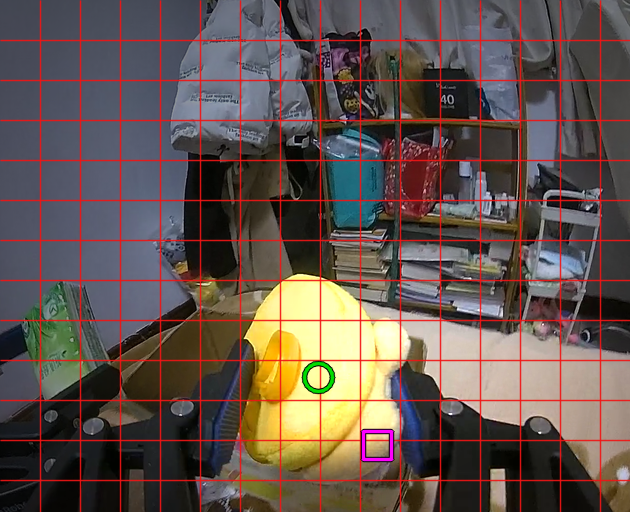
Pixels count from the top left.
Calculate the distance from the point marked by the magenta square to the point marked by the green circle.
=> About 2.8 centimetres, straight-line.
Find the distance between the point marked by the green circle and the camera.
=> 9.3 centimetres from the camera.
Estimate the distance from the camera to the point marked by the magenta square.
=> I'd estimate 7.8 centimetres.
